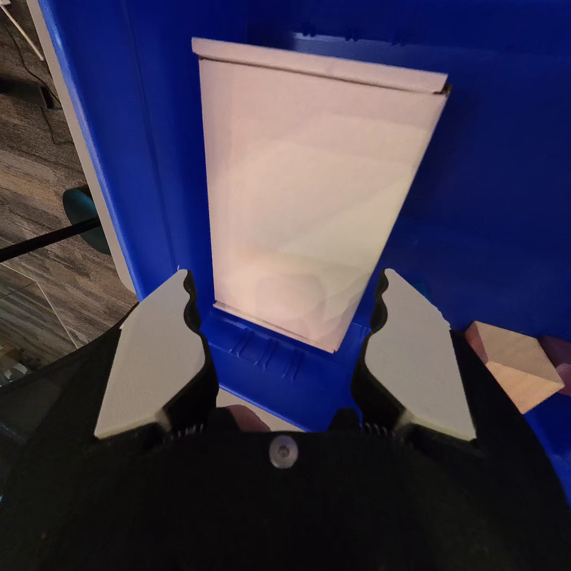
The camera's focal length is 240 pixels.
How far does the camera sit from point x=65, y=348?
308.5 centimeters
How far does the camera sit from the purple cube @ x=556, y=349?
15.3 centimeters
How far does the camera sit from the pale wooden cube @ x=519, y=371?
14.4 centimeters
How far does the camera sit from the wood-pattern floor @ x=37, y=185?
143.6 centimeters
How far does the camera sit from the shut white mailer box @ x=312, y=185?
11.7 centimeters
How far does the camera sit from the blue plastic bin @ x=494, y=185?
13.2 centimeters
